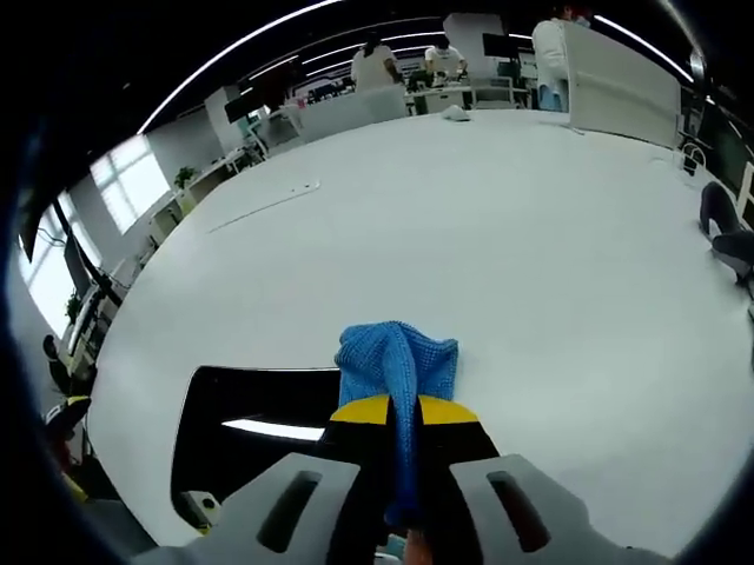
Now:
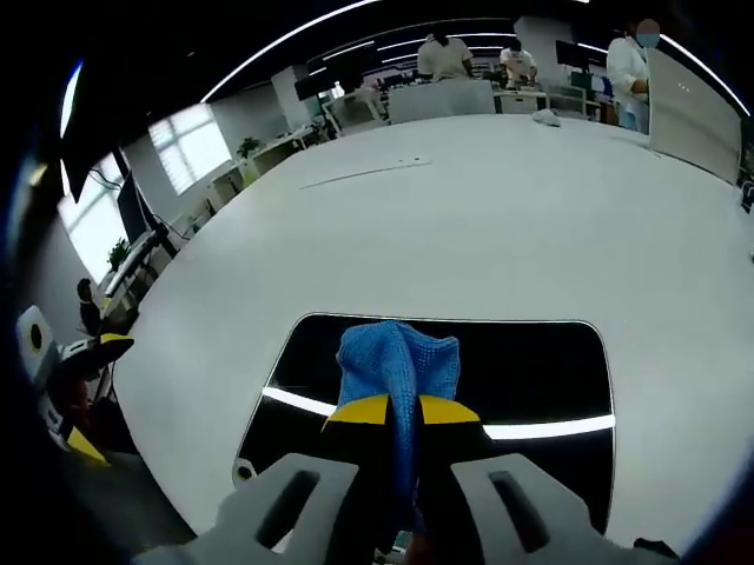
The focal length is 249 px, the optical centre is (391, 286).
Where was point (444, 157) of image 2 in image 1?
[336, 178]
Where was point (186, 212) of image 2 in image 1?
[131, 252]
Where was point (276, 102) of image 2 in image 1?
[209, 127]
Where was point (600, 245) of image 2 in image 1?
[475, 255]
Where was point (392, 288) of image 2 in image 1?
[259, 336]
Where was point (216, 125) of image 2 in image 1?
[153, 156]
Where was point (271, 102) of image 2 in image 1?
[205, 127]
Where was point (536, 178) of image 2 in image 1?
[420, 187]
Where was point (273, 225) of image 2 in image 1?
[188, 274]
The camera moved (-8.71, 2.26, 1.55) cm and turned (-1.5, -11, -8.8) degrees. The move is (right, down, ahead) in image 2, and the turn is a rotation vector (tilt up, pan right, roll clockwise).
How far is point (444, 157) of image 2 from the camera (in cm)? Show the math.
In image 1: (336, 178)
Lens distortion: too large to triangulate
Depth by eye: about 41.2 cm
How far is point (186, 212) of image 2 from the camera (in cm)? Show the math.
In image 1: (131, 252)
Lens distortion: too large to triangulate
Depth by eye: about 346.1 cm
